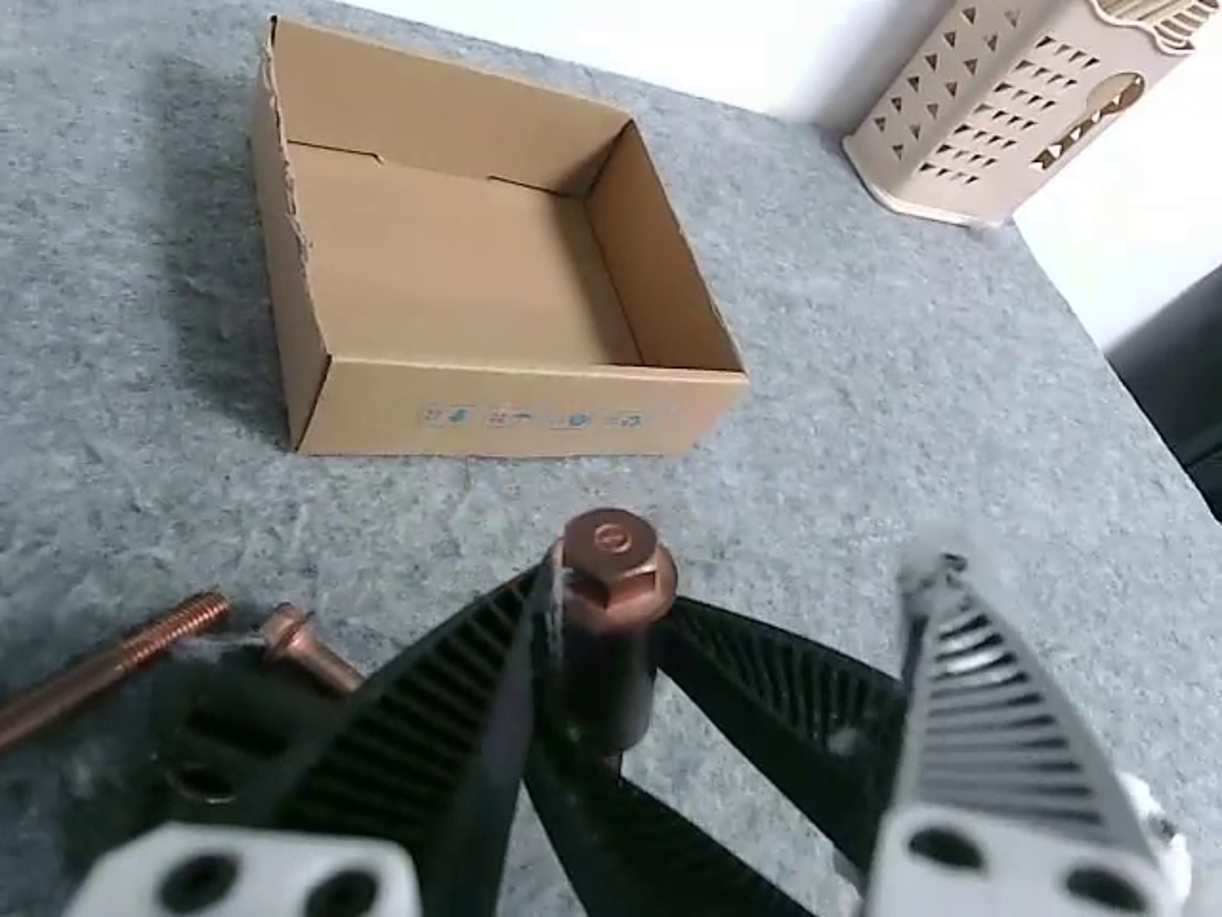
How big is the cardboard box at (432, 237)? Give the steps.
True size ≈ 15.9 cm
Edges: (266, 237), (682, 237)
Size in pixels = 682 - 266 = 416 px
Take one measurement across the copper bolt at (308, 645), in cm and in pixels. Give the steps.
True size ≈ 2.5 cm
Edges: (262, 624), (351, 665)
Size in pixels = √((351 - 262)² + (665 - 624)²) = 98 px
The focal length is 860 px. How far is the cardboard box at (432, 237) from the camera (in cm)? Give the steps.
Depth = focal length × true size / size in pixels = 860 × 15.9 / 416 = 32.9 cm
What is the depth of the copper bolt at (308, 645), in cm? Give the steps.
Depth = focal length × true size / size in pixels = 860 × 2.5 / 98 = 21.9 cm
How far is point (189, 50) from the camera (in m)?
0.344
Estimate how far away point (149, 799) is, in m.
0.202
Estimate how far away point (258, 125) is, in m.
0.309
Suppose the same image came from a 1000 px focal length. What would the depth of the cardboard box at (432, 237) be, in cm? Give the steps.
Depth = focal length × true size / size in pixels = 1000 × 15.9 / 416 = 38.2 cm
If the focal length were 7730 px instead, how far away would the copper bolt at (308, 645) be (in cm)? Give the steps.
Depth = focal length × true size / size in pixels = 7730 × 2.5 / 98 = 197.2 cm
